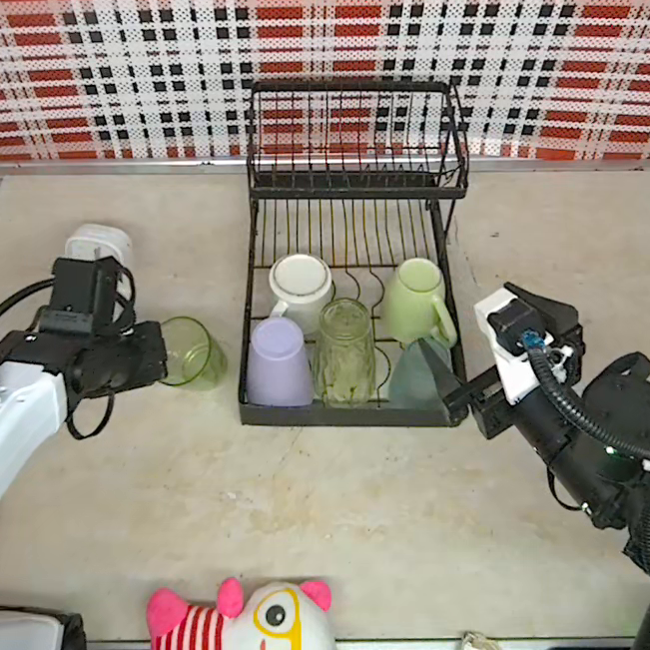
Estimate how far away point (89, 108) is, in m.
1.208
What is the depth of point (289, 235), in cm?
111.0
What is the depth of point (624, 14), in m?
1.065
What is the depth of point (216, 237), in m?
1.160
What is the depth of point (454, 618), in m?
0.798
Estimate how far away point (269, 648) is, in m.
0.707
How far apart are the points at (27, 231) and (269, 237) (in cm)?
38.8
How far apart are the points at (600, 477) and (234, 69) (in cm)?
81.1
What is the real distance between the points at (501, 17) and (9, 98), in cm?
77.8
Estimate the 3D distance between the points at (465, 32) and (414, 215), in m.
0.286
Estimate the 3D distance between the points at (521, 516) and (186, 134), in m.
0.792
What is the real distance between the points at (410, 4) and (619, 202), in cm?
48.4
